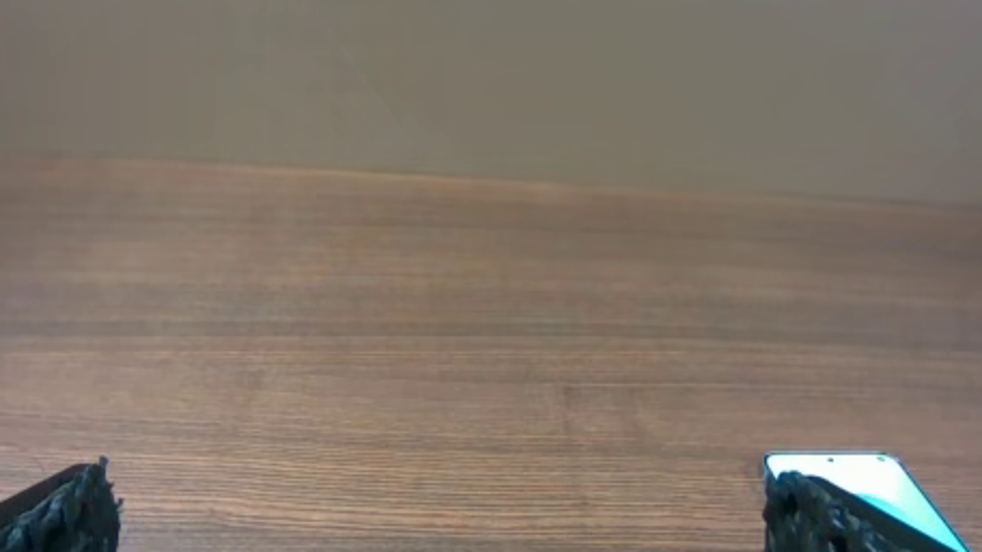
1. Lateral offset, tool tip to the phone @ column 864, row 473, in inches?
right: 7.8 in
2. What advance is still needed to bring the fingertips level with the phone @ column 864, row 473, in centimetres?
roughly 18.5 cm
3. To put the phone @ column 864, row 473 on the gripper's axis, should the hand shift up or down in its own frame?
down
